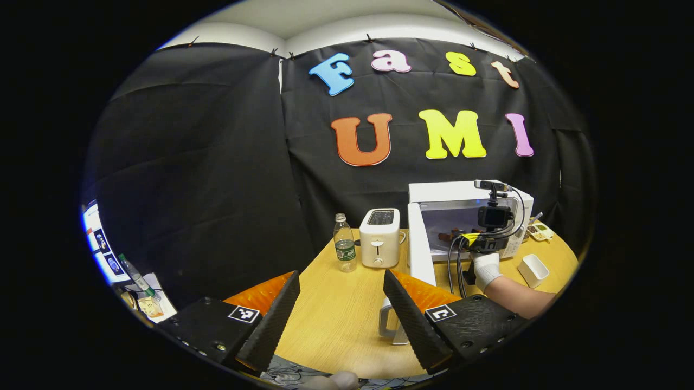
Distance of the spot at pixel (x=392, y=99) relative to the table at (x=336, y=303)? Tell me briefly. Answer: Just about 37.7 inches.
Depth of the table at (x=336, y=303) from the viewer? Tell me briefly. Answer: Looks like 14.2 inches.
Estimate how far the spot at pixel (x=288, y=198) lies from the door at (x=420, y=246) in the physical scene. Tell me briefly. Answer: I'd say 29.0 inches.
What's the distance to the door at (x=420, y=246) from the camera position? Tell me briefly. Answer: It's 9.1 inches away.
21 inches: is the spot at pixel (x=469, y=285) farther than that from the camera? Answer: no
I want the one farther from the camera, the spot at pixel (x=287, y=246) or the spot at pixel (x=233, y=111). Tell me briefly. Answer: That's the spot at pixel (x=287, y=246).
